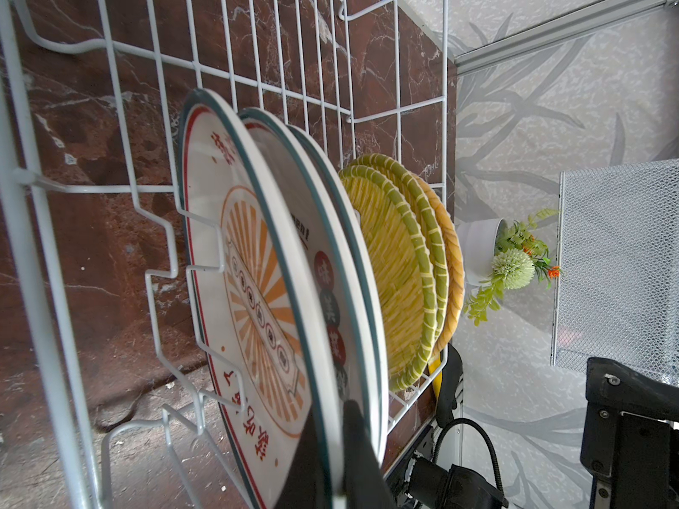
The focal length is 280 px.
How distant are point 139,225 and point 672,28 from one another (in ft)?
2.73

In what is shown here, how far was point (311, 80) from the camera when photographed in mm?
310

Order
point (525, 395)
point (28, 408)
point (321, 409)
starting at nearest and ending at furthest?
point (321, 409)
point (28, 408)
point (525, 395)

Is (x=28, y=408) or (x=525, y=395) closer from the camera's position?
(x=28, y=408)

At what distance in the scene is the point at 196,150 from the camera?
0.485 ft

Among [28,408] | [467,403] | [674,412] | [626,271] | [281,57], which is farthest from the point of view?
[467,403]

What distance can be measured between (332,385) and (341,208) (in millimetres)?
51

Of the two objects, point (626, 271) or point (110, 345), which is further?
point (626, 271)

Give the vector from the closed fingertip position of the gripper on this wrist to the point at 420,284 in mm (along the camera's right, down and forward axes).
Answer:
(55, -32, 95)

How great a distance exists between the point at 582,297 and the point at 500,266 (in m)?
0.27

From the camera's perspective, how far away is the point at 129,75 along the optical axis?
189mm

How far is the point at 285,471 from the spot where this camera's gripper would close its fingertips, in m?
0.07

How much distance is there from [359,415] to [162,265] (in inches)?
7.47

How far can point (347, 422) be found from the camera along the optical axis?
8.1 cm

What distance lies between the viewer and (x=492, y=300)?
0.49 meters

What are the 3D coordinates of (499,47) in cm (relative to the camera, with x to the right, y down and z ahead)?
(34.8, -42.3, 62.7)

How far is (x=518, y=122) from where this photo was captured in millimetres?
643

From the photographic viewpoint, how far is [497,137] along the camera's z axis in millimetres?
673

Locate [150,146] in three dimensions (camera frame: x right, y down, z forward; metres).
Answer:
(-0.134, -0.072, 0.200)

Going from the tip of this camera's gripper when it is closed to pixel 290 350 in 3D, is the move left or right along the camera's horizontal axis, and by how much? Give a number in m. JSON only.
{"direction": "left", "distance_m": 0.020}

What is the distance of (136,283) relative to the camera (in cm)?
19.9

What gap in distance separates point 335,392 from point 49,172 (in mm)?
206

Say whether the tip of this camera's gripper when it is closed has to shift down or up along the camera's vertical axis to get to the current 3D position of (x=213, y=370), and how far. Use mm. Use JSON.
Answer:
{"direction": "down", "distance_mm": 30}

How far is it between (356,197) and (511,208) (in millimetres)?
580

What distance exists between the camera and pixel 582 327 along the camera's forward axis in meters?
0.59

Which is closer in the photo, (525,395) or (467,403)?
(525,395)

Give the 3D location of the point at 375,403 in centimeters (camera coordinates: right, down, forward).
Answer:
(1.0, 4.0, 8.3)
